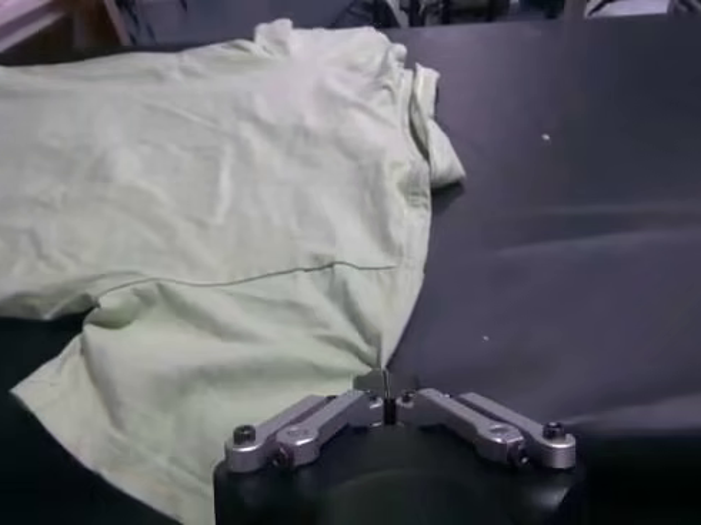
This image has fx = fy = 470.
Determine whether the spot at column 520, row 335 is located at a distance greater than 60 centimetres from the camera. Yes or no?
no
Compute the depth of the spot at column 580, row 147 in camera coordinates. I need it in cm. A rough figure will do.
about 36 centimetres
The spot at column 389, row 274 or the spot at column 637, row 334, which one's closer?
the spot at column 637, row 334
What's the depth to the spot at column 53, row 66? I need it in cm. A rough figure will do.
about 57 centimetres
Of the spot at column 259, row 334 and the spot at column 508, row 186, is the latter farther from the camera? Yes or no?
yes
